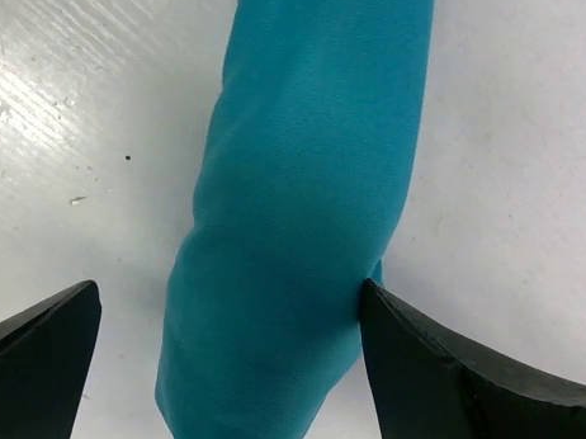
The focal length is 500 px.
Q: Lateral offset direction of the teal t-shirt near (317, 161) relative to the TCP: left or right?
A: Right
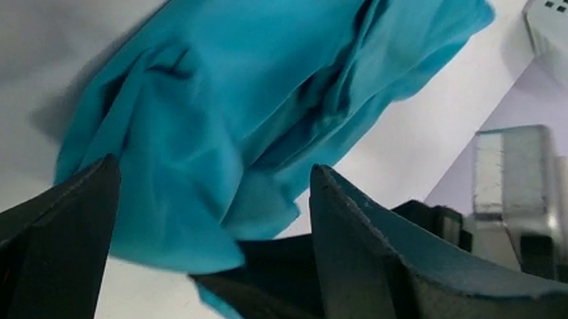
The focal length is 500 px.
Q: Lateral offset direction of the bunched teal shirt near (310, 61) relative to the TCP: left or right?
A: Right
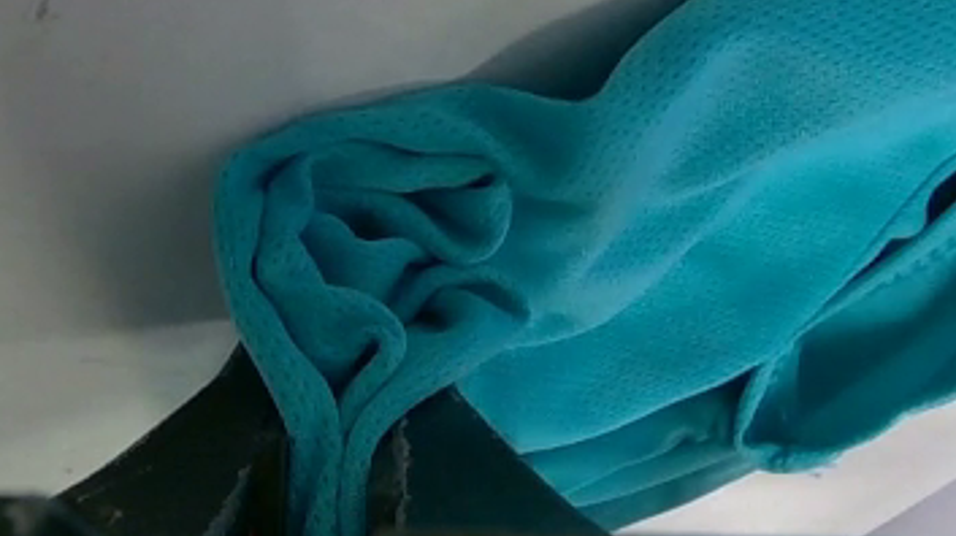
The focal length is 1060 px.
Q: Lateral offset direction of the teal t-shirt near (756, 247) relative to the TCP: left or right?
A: Right
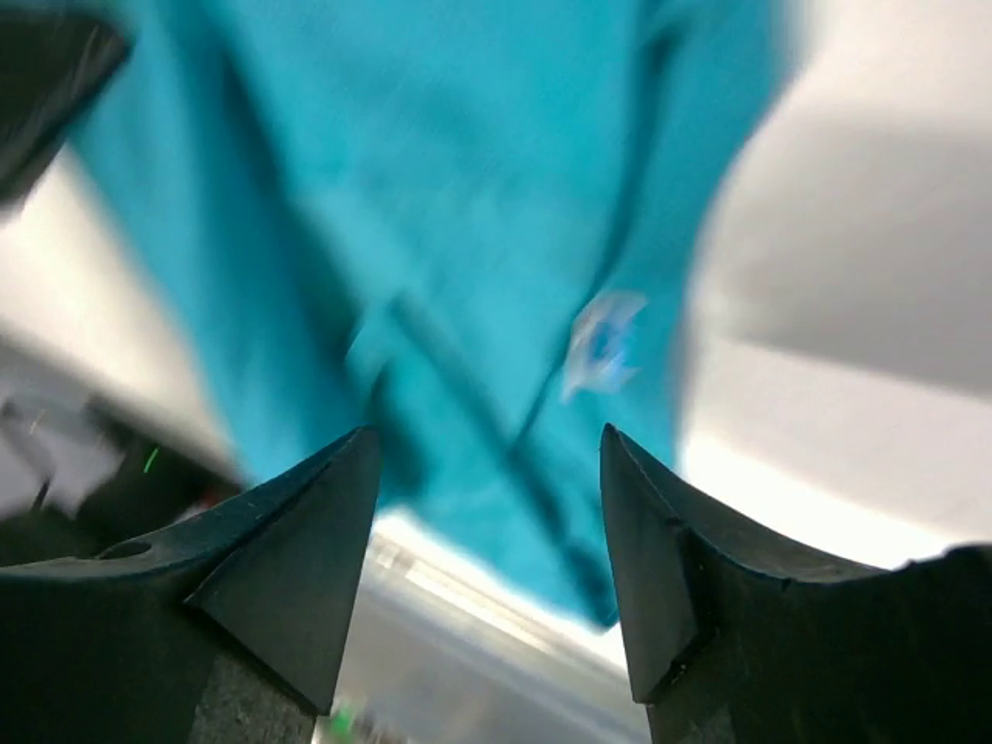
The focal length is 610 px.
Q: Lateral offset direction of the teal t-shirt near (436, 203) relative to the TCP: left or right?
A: Left
